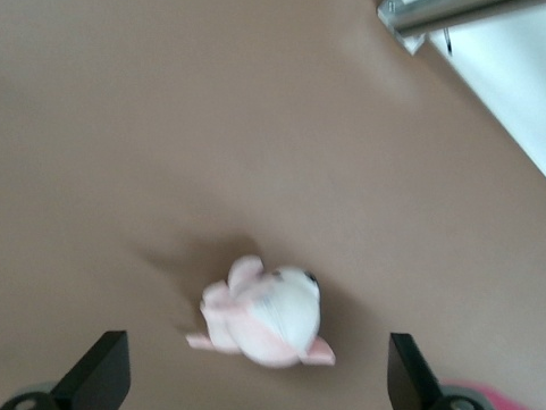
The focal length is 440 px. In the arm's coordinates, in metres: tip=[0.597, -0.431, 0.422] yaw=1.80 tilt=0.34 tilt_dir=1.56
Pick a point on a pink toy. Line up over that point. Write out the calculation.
Pink toy: at (261, 315)
Where the gripper would land: (170, 190)
Offset right in the image ≈ 0.071 m
Offset up in the image ≈ -0.109 m
Image right, in the arm's axes = (cos(yaw), sin(yaw)) = (cos(1.80), sin(1.80)) = (-0.227, 0.974)
Image up, in the arm's axes = (-sin(yaw), cos(yaw)) = (-0.974, -0.227)
Move = offset right × image right + offset up × image up = 0.071 × (-0.227, 0.974) + (-0.109) × (-0.974, -0.227) = (0.090, 0.094) m
New position = tip + move = (0.597, -0.431) + (0.090, 0.094) = (0.687, -0.337) m
Distance to move = √(0.090² + 0.094²) = 0.130 m
Lined up before the move (within 0.02 m)? 0.130 ≥ 0.02, so no
